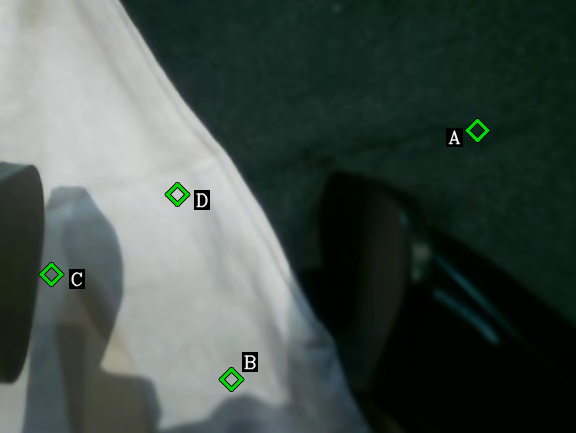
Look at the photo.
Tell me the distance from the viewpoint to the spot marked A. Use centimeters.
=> 13 centimeters
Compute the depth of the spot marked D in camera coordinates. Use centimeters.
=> 13 centimeters
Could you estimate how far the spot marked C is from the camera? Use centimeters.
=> 12 centimeters
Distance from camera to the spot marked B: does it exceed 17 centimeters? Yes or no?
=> no
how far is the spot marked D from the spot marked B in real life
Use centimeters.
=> 5 centimeters
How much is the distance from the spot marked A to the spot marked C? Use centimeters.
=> 11 centimeters
